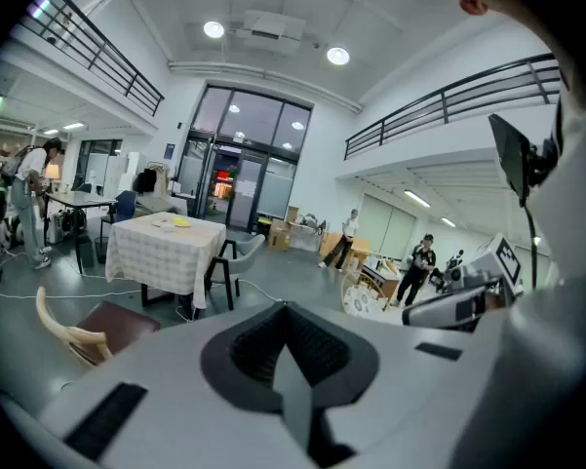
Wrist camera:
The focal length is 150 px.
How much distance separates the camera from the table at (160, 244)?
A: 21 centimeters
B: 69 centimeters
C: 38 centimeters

B

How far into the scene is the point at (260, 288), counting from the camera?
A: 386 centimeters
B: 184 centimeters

B

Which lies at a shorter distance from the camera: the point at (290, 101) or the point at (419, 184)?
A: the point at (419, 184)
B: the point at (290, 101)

A

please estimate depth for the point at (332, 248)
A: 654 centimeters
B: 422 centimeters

B

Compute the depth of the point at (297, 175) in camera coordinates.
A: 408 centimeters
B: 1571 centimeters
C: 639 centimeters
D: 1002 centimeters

A

